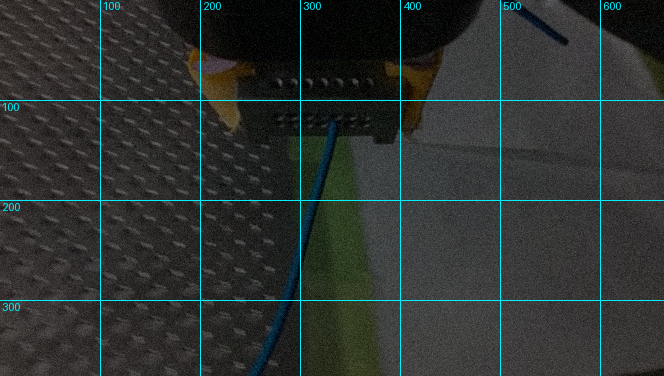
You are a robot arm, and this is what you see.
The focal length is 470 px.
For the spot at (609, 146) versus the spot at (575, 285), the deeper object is the spot at (609, 146).
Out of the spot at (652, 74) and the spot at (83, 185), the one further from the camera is the spot at (652, 74).
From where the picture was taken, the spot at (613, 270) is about 39.3 cm away.
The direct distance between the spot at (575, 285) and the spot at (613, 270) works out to 4.4 cm.
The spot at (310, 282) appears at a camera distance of 32.6 cm.
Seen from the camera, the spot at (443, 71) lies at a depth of 46.8 cm.
